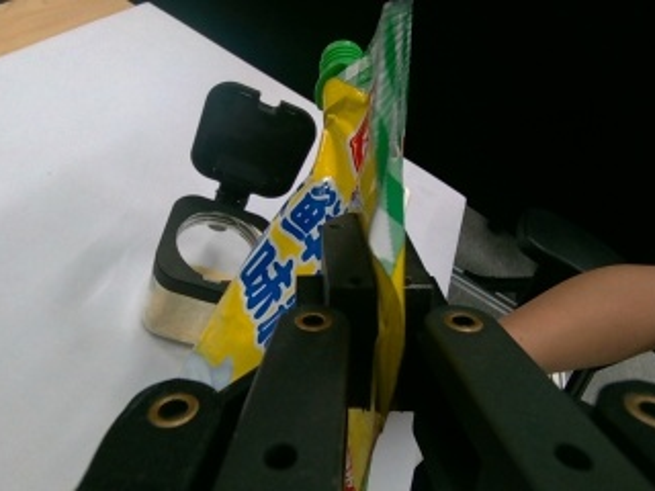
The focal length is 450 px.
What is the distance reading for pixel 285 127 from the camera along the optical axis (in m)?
0.286

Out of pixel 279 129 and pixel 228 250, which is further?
pixel 228 250

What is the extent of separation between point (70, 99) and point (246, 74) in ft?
0.722

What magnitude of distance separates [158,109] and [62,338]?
0.267 m

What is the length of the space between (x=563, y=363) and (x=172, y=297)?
1.068ft

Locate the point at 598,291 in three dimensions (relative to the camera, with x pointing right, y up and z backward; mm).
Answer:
(239, -41, -397)

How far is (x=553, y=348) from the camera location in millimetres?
380

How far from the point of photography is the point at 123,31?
20.27 inches

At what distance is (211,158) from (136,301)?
124 millimetres

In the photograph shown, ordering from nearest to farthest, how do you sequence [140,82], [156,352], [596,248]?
[156,352], [140,82], [596,248]

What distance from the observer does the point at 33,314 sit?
0.962 ft

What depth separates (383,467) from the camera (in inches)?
13.24

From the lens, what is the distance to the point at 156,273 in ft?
0.884

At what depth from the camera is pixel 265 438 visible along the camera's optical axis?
0.170 feet

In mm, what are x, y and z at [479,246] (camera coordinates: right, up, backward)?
(541, -3, -1594)

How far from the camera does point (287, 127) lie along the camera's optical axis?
0.286 metres

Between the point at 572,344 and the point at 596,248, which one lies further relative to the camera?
the point at 596,248
